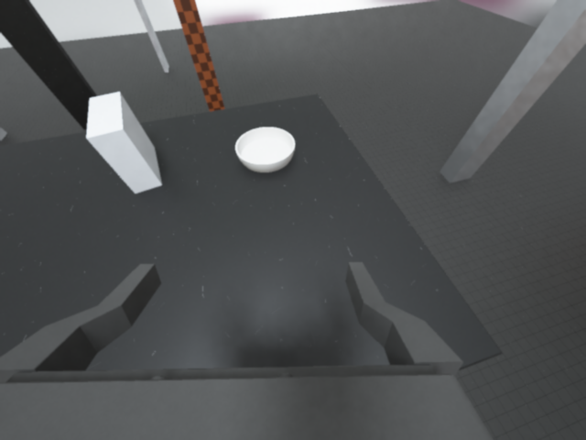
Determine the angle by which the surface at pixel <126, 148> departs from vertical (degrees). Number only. 0
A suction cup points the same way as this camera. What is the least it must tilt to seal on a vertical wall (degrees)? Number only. 55
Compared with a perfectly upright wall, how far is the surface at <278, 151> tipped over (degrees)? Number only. 90
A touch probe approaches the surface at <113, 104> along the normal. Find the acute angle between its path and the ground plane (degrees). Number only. 90
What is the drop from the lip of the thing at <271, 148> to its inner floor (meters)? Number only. 0.019
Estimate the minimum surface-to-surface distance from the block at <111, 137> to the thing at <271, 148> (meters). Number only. 0.135
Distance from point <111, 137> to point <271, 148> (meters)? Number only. 0.239
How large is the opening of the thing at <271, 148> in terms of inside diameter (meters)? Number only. 0.101
